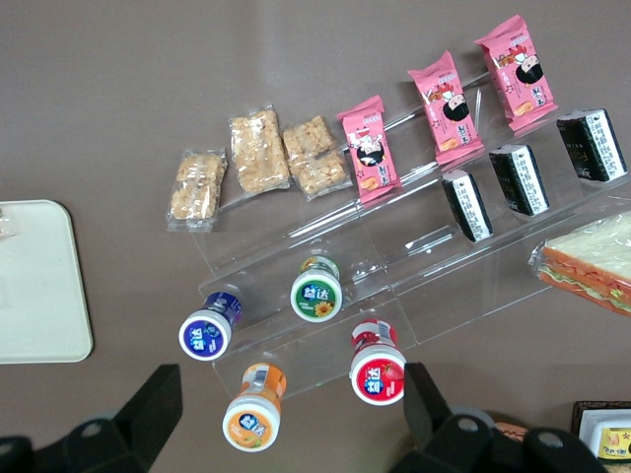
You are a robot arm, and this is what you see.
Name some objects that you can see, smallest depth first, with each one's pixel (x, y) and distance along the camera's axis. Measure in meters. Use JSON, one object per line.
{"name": "wrapped sandwich", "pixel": [593, 261], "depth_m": 0.342}
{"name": "orange jar", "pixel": [251, 421], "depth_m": 0.368}
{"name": "black rectangular package", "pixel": [590, 140], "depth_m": 0.389}
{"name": "black rectangular package", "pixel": [516, 168], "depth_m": 0.394}
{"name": "black rectangular package", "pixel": [464, 200], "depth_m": 0.403}
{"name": "blue jar", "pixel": [206, 334], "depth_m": 0.419}
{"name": "pink snack package", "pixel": [511, 58], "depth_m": 0.446}
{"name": "pink snack package", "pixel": [440, 87], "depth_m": 0.453}
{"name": "pink snack package", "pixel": [363, 125], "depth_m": 0.467}
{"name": "clear acrylic display stand", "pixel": [402, 256], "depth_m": 0.564}
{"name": "white plastic tray", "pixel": [44, 317], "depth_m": 0.611}

